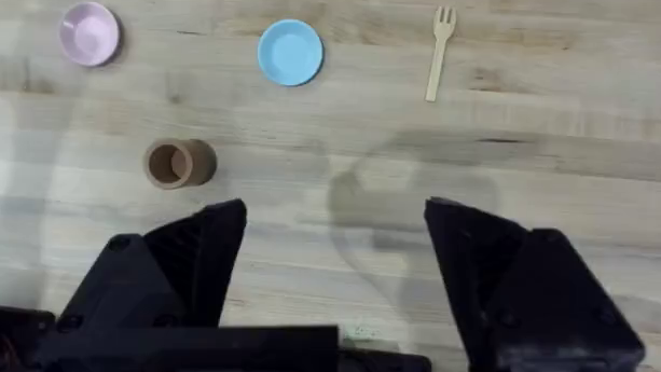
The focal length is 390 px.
**Question:** Any idea how far point [372, 171] is from point [278, 259] in cm?
**Answer:** approx. 16.2 centimetres

**Question:** Find the distance between point [118, 119] and point [569, 216]. (in cm)
**Answer:** approx. 57.5 centimetres

**Question:** Distance between point [0, 175] and point [234, 27] please
(in cm)
**Answer:** approx. 36.6 centimetres

**Question:** How far away from the viewer does point [118, 119] sit in cm?
**Answer:** approx. 50.6 centimetres

